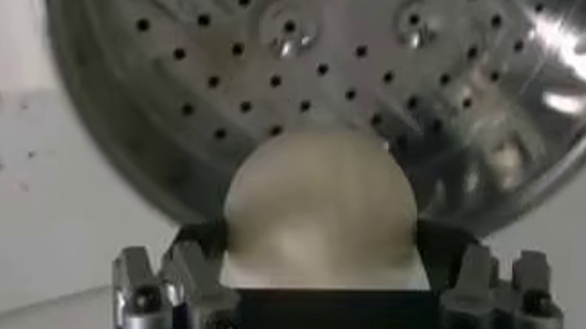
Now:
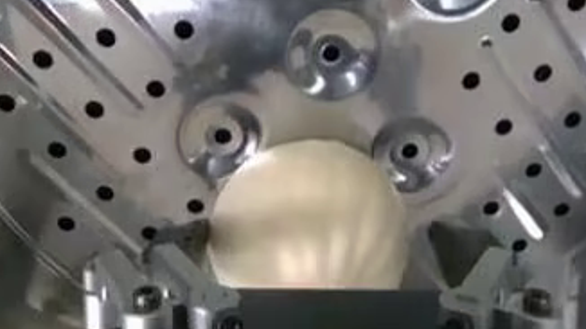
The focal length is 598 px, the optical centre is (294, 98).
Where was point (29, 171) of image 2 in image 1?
[161, 73]
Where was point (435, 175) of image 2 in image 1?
[434, 32]
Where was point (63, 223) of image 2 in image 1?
[185, 110]
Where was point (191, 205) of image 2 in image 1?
[273, 81]
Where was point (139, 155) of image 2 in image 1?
[235, 49]
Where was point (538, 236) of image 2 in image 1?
[505, 69]
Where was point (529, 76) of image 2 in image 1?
out of view
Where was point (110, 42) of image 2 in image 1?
out of view
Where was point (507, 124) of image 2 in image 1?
out of view
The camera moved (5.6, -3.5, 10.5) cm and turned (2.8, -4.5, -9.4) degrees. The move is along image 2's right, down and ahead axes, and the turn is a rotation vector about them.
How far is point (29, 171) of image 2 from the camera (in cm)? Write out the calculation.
Match in image 1: (161, 73)
Lens distortion: small
Corrected for the turn = (161, 73) rotated by (-2.8, 4.5, 9.4) degrees = (213, 85)
Parallax in x = 213 - 29 = 184 px
Pixels from centre = 213 - 294 = -81 px
Depth = (focal length * move right - pixels from centre * move ahead) / parallax = (598 * 5.6 - (-81) * 10.5) / 184 = (3348.8 - (-850.5)) / 184 = 4199.3 / 184 = 22.8 cm
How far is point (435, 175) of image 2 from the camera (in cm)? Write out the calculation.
Match in image 1: (434, 32)
Lens distortion: small
Corrected for the turn = (434, 32) rotated by (-2.8, 4.5, 9.4) degrees = (491, 88)
Parallax in y = 88 - 175 = -87 px
Pixels from centre = 88 - 98 = -10 px
Depth = (focal length * move down - pixels from centre * move ahead) / parallax = (598 * (-3.5) - (-10) * 10.5) / (-87) = (-2093 - (-105)) / (-87) = -1988 / (-87) = 22.9 cm
